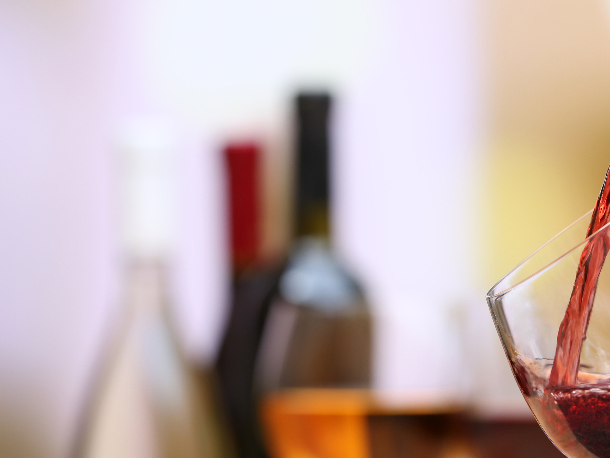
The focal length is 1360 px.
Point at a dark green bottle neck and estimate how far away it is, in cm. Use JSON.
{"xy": [312, 167], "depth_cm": 100.4}
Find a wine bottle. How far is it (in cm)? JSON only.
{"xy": [335, 374], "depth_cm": 90.5}
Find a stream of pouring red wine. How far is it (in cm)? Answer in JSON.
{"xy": [600, 243], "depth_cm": 47.1}
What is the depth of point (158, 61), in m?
1.27
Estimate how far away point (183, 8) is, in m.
1.28
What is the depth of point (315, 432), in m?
0.87
